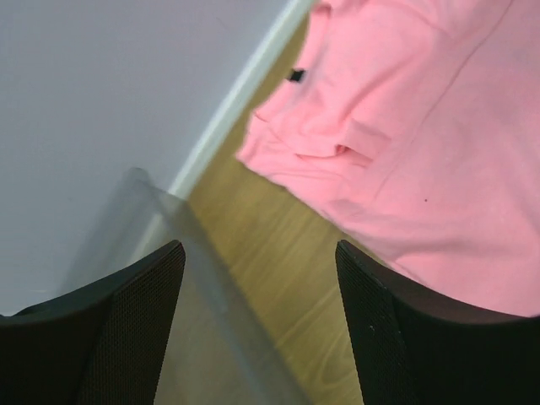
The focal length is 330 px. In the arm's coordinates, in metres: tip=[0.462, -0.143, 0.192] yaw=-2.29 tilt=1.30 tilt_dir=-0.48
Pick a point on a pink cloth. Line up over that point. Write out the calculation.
Pink cloth: at (406, 135)
Where the gripper would land: (398, 276)
Offset right in the picture ≈ 0.024 m
Offset up in the picture ≈ 0.122 m
Picture right, in the arm's axes = (cos(yaw), sin(yaw)) = (cos(-2.29), sin(-2.29)) = (-0.659, -0.752)
Picture up, in the arm's axes = (-sin(yaw), cos(yaw)) = (0.752, -0.659)
Move = offset right · picture right + offset up · picture up = 0.024 · (-0.659, -0.752) + 0.122 · (0.752, -0.659) = (0.076, -0.098) m
New position = tip + move = (0.462, -0.143) + (0.076, -0.098) = (0.538, -0.241) m
Length of the move = √(0.076² + (-0.098)²) = 0.124 m
Already lined up (within 0.02 m)? 0.124 ≥ 0.02, so no
